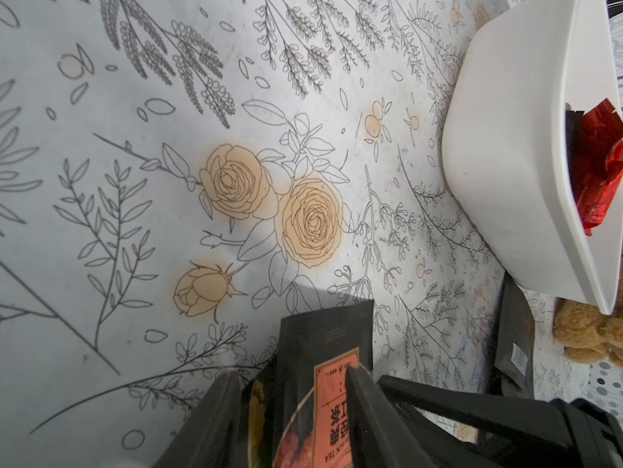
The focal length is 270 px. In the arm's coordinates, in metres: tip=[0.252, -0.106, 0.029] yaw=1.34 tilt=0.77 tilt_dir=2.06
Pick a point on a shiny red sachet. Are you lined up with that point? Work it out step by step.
Shiny red sachet: at (597, 153)
Spot straight below the gripper: (276, 373)
Gap right in the image: about 0.261 m
Gap up in the image: about 0.104 m
Image right, in the arm's axes = (cos(yaw), sin(yaw)) = (cos(1.34), sin(1.34)) = (0.229, 0.973)
Image up, in the arm's axes = (-sin(yaw), cos(yaw)) = (-0.973, 0.229)
Move = gap right * image right + gap up * image up = 0.261 * (0.229, 0.973) + 0.104 * (-0.973, 0.229) = (-0.041, 0.278) m
New position = tip + move = (0.252, -0.106) + (-0.041, 0.278) = (0.211, 0.172) m
Length of the move = sqrt((-0.041)^2 + 0.278^2) = 0.281 m
Lined up (within 0.02 m)? 0.281 >= 0.02, so no
